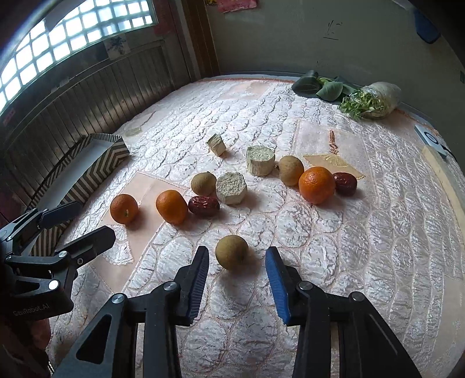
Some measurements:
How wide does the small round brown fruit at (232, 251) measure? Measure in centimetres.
2.2 cm
